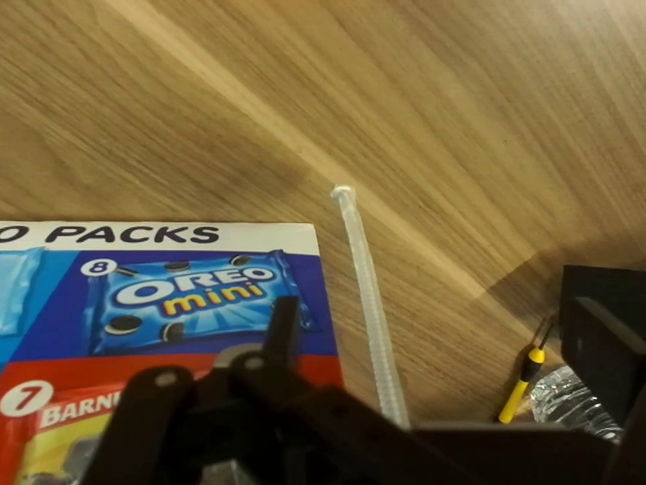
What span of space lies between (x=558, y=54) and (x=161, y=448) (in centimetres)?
26.3

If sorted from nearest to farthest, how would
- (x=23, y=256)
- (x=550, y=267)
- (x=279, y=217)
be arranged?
(x=23, y=256) < (x=279, y=217) < (x=550, y=267)

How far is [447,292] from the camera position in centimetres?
33.0

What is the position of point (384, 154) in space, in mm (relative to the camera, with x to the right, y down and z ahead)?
(35, -50, 277)

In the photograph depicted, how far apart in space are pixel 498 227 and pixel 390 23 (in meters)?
0.140

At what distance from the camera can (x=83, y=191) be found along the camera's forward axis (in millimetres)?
277

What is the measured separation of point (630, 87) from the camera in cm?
26.6

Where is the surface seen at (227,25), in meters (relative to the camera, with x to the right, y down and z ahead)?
(-0.046, -0.104, 0.239)

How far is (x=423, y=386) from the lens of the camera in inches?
14.76

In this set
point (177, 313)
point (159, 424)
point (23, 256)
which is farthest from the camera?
point (23, 256)

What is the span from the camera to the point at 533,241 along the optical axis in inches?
12.35

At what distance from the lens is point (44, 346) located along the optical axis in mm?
191

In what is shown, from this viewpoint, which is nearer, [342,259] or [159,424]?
[159,424]

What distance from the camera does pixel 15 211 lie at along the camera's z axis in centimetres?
28.1

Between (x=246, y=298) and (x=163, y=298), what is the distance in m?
0.036

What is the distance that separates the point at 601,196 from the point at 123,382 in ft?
0.931

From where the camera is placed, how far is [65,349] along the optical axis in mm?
190

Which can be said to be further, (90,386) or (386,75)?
(386,75)

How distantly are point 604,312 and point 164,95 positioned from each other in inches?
8.63

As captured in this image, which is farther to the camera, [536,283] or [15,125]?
[536,283]

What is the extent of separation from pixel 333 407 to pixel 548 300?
294mm

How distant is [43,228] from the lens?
27.2 cm

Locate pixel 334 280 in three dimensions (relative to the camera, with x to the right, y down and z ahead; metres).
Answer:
(0.007, 0.025, 0.319)
